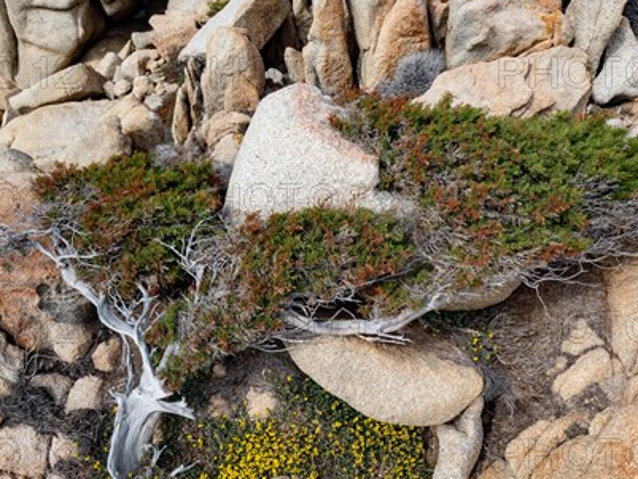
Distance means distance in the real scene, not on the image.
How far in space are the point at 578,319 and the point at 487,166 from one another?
278cm

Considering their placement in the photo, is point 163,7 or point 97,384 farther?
point 163,7

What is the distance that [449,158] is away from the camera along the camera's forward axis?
777 centimetres

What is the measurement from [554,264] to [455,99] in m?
3.61

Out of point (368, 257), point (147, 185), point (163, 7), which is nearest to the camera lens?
point (368, 257)

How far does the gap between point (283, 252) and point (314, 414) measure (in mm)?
2499

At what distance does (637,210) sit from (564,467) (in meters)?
3.87

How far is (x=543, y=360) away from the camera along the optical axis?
300 inches

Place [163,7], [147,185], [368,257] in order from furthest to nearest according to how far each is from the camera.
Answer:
[163,7]
[147,185]
[368,257]

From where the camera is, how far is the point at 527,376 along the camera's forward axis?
24.8 ft

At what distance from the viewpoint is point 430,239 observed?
719 centimetres

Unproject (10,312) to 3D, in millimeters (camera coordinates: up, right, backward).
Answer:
(-1164, -4819, -8203)

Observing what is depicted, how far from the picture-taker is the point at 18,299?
8279 millimetres

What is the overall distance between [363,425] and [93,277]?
4.48m

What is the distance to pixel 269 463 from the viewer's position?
23.3 feet

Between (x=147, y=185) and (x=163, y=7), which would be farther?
(x=163, y=7)

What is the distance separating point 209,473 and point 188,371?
5.06ft

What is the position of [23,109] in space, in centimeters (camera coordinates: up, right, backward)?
(373, -857, -1572)

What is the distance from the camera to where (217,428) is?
298 inches

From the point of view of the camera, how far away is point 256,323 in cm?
696

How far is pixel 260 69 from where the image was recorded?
12.3 m

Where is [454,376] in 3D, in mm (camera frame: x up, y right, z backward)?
(-1959, 1934, -7205)
